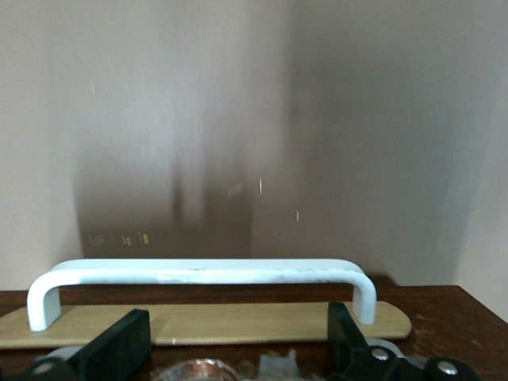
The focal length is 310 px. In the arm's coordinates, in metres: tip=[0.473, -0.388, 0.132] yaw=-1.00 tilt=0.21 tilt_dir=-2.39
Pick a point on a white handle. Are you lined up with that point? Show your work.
White handle: at (80, 271)
Going straight down, the gripper lands at: (239, 216)
Offset right in the image ≈ -0.086 m
Offset up in the image ≈ 0.020 m (measured in the arm's xy plane; from this camera angle, the point appears below the landing spot)
Image right, in the arm's axes = (cos(yaw), sin(yaw)) = (cos(-1.00), sin(-1.00)) = (0.540, -0.841)
Image up, in the arm's axes = (-sin(yaw), cos(yaw)) = (0.841, 0.540)
Move = offset right · image right + offset up · image up = -0.086 · (0.540, -0.841) + 0.020 · (0.841, 0.540) = (-0.030, 0.083) m
Target = tip + move = (0.473, -0.388) + (-0.030, 0.083) = (0.443, -0.305) m
Distance to move = √((-0.030)² + 0.083²) = 0.088 m
Lined up (within 0.02 m)? 0.088 ≥ 0.02, so no
